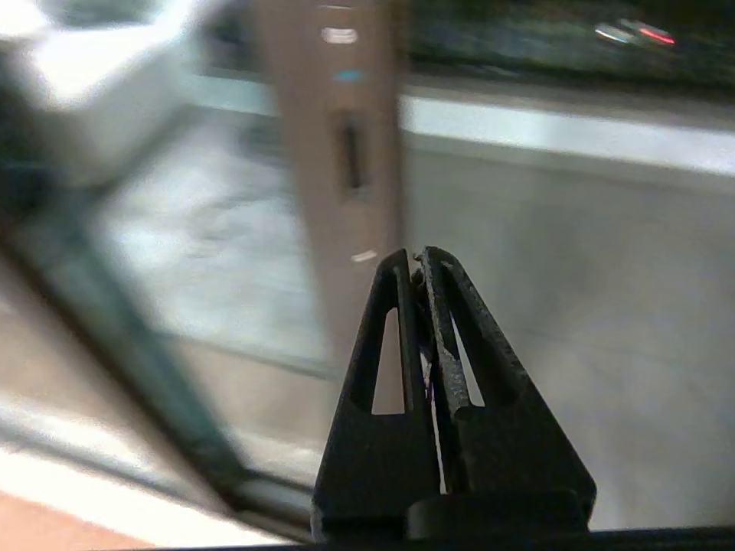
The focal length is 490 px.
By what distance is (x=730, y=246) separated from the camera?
154.1 cm

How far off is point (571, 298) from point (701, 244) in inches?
19.27

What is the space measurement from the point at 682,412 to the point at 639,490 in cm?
24.8

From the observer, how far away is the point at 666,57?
5.000ft

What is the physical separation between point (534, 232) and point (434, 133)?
1.837 ft

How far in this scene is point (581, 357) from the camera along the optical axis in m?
1.381

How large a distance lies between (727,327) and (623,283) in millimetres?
299

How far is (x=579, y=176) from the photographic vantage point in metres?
1.802

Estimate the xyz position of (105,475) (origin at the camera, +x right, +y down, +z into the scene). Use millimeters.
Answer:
(-708, 541, 1331)

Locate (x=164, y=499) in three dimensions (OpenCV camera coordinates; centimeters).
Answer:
(-52.7, 58.2, 128.1)

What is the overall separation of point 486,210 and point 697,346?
784 millimetres

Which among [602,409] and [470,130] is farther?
[470,130]

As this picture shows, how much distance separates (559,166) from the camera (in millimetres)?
1838

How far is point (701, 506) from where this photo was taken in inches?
43.90

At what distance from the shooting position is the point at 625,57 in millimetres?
1566

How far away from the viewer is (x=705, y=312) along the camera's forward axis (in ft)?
4.628

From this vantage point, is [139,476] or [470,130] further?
[470,130]

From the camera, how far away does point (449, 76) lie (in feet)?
5.864

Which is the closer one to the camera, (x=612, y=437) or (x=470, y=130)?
(x=612, y=437)

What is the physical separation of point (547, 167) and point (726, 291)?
73.7cm

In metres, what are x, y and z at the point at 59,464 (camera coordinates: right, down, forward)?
(-0.858, 0.528, 1.374)
